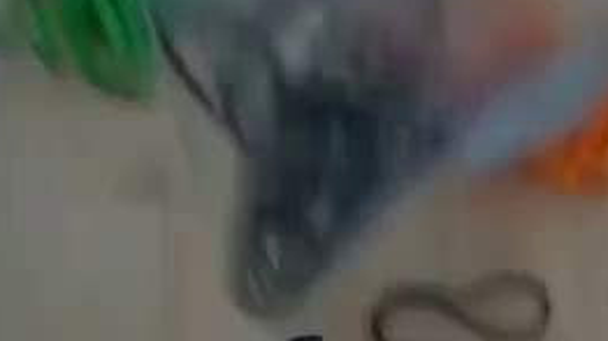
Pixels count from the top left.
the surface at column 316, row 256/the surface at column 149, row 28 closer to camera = The surface at column 316, row 256.
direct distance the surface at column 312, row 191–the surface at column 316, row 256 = 2.9 centimeters.
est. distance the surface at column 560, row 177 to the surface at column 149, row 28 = 20.0 centimeters.
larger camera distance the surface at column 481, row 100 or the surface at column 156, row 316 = The surface at column 481, row 100.
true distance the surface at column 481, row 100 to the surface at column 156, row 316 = 17.3 centimeters.
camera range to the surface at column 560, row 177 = 31.9 centimeters.
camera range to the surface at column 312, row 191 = 32.1 centimeters.
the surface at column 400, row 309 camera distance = 29.5 centimeters.
